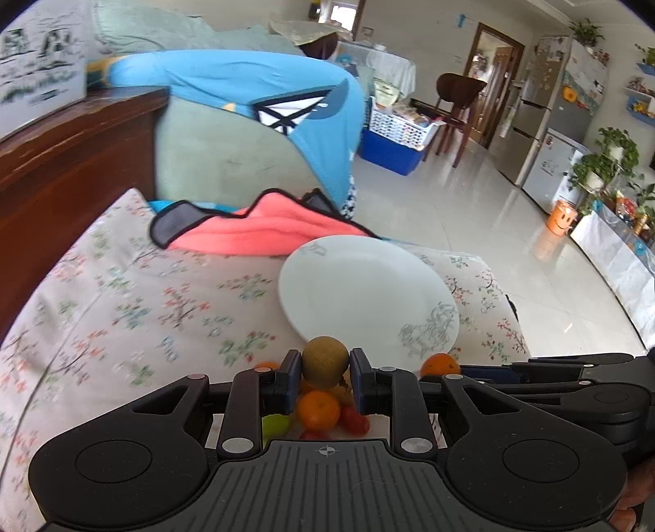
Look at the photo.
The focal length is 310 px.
viewer distance to the spot at <221, 103> = 355 mm
farther from lens, the spot at <127, 303> or the spot at <515, 172> = The spot at <515, 172>
camera depth of the spot at <438, 145> = 2522 mm
the spot at <100, 325> distance from viewpoint = 233 mm
point-to-point distance the spot at <100, 325>–the spot at <221, 103> = 324 mm
the spot at <324, 211> range from camera = 393 mm
